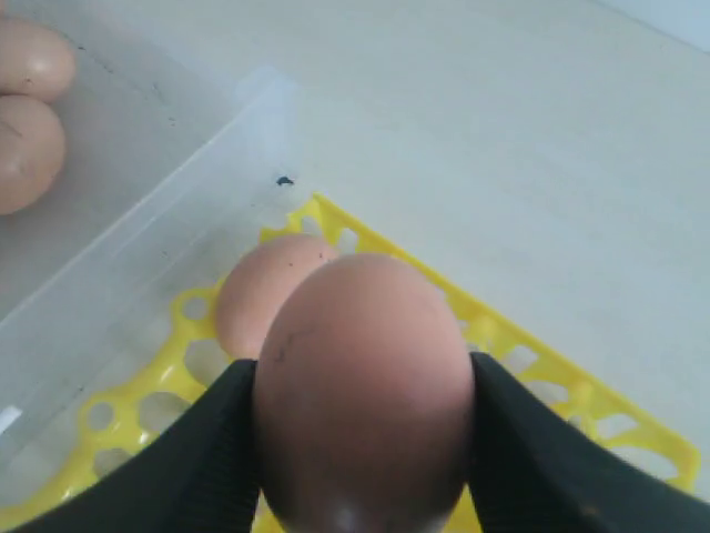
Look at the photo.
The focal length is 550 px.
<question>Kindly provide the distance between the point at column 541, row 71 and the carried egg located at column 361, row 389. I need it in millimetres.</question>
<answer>300 millimetres</answer>
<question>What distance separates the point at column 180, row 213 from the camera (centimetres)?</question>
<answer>22.5 centimetres</answer>
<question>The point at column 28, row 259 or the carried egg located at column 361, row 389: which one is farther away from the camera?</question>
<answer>the point at column 28, row 259</answer>
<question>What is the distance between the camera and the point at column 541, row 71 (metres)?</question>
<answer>0.335 metres</answer>
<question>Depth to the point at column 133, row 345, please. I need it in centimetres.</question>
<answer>24.9 centimetres</answer>
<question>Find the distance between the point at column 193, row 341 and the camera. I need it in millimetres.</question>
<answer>213 millimetres</answer>
